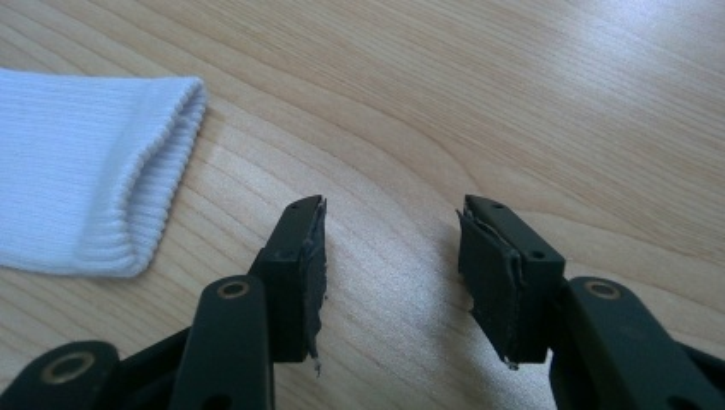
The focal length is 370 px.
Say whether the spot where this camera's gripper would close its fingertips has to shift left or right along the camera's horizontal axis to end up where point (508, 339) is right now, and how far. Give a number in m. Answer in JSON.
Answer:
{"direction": "right", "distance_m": 0.020}

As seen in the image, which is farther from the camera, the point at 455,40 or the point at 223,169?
the point at 455,40

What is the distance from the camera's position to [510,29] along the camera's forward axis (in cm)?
15.2

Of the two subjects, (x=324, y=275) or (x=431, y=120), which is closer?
(x=324, y=275)

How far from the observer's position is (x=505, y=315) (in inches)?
2.87

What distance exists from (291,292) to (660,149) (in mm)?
136

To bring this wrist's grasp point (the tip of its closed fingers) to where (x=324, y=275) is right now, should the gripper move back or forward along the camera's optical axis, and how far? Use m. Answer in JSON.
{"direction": "back", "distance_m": 0.019}

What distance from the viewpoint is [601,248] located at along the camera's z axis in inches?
4.51

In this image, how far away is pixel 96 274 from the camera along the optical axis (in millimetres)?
108

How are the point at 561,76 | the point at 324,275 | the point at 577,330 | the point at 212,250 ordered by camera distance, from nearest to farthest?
the point at 577,330 < the point at 324,275 < the point at 212,250 < the point at 561,76

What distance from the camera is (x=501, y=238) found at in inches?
3.01

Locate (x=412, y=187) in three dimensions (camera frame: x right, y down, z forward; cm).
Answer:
(1.7, -0.6, 12.3)

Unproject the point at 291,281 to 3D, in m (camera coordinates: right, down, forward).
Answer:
(-0.013, 0.014, 0.069)

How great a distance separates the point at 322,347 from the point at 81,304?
0.072 m

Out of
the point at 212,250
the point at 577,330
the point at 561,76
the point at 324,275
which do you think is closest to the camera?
the point at 577,330

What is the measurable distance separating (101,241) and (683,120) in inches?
7.81

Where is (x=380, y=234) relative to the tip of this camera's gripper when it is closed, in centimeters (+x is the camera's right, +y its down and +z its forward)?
(-0.3, 0.3, 0.4)

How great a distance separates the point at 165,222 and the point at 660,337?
126mm

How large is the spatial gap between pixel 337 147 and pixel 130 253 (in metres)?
0.072

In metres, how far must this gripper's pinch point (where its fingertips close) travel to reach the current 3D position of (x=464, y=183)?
0.031

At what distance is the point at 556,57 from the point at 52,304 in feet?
0.634

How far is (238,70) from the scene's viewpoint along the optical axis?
0.144 meters

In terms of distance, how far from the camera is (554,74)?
14.2 cm

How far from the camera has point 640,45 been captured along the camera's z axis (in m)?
0.148

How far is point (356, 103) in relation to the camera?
13.7 cm

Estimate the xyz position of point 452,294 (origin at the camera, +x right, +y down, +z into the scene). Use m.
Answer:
(0.027, 0.027, 0.109)

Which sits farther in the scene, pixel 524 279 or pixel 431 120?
pixel 431 120
